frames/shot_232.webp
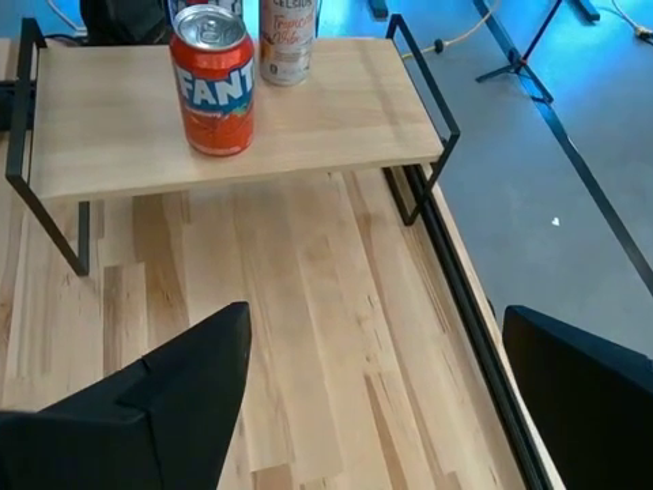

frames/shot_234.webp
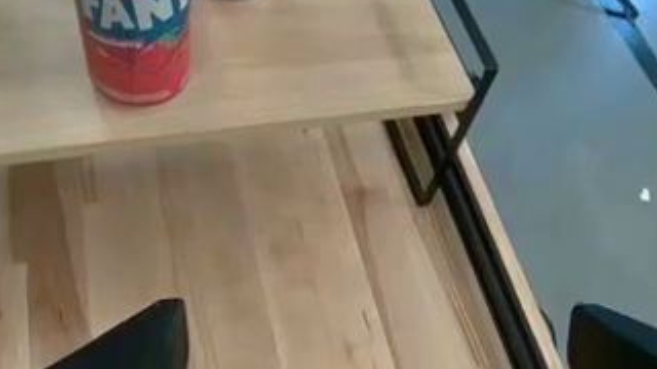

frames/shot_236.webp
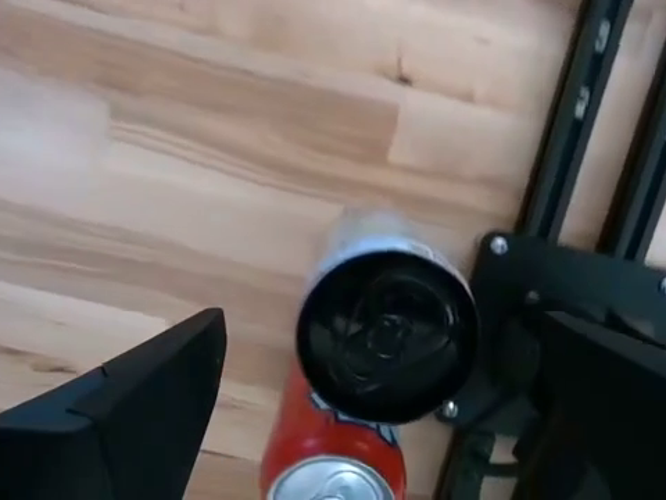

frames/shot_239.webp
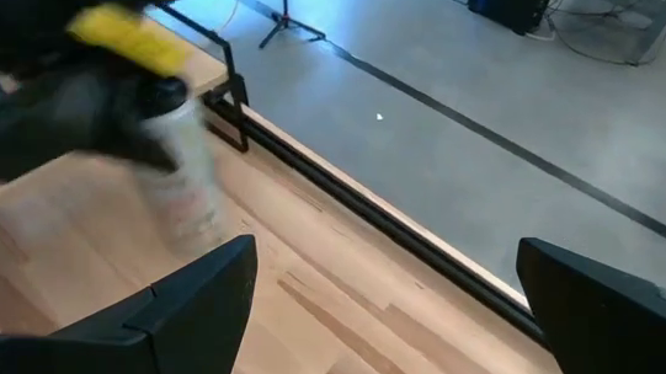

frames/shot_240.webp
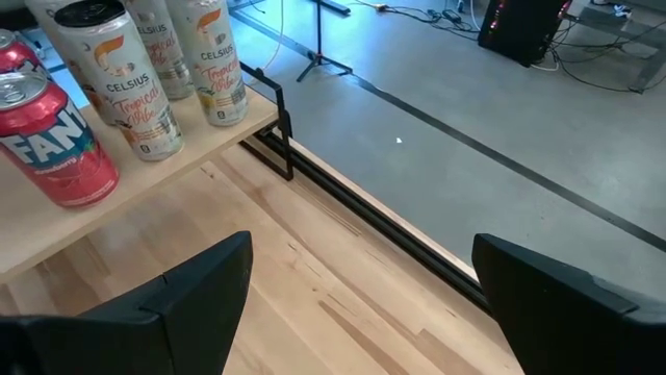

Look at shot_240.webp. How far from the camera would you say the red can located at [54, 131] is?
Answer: 0.27 meters
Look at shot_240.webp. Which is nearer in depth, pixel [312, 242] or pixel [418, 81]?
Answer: Pixel [312, 242]
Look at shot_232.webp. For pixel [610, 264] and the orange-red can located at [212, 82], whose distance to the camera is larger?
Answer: Pixel [610, 264]
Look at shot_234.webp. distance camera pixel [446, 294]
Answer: 0.56 meters
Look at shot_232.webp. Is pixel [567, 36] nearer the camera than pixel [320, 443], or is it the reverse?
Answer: Pixel [320, 443]
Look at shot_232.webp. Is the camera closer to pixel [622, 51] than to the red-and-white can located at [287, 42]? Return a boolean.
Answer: False
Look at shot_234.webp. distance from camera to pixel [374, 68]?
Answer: 0.49 meters
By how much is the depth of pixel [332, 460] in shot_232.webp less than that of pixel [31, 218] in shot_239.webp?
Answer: 0.07 meters
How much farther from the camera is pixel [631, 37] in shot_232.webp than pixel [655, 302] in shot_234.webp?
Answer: 0.98 meters
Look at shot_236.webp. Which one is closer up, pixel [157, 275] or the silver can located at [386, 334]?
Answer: The silver can located at [386, 334]
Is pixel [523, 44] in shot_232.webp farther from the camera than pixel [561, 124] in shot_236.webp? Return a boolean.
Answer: True
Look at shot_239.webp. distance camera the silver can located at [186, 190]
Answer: 0.30 meters
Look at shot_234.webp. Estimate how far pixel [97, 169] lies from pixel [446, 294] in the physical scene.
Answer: 0.32 meters
